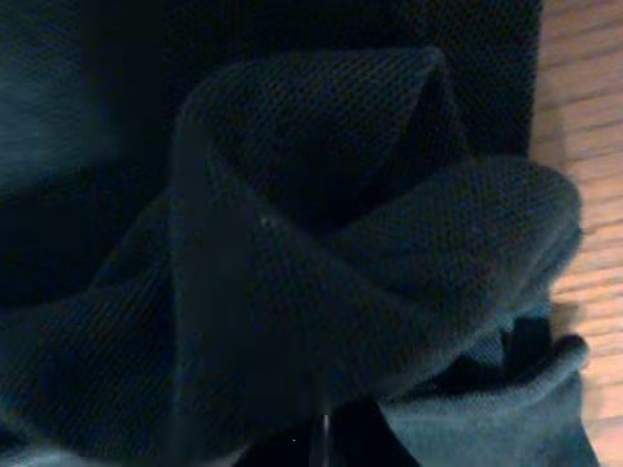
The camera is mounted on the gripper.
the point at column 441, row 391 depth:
97 millimetres
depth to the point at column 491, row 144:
66 millimetres
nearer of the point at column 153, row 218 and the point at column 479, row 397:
the point at column 153, row 218
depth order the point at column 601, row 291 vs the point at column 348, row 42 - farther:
the point at column 601, row 291
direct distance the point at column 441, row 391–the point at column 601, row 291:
41 millimetres
